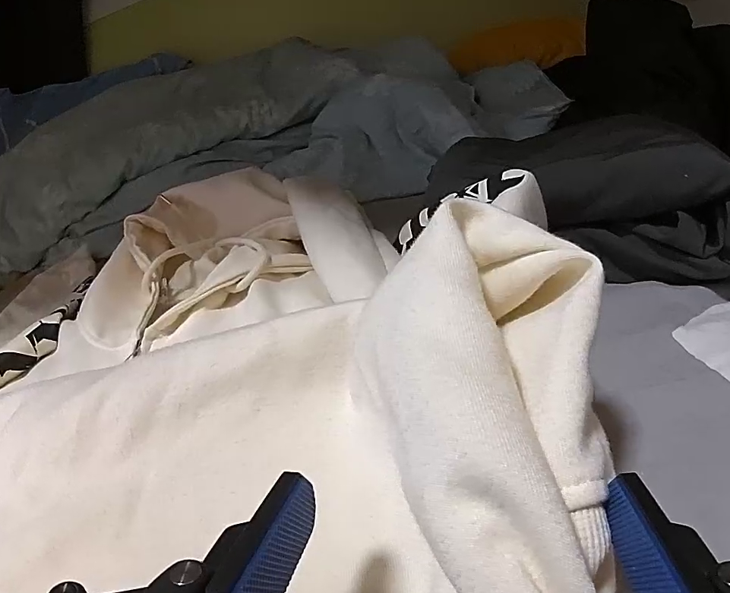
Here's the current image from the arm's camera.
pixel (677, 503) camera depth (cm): 13.7
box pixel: Not in this picture
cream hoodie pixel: (158, 420)
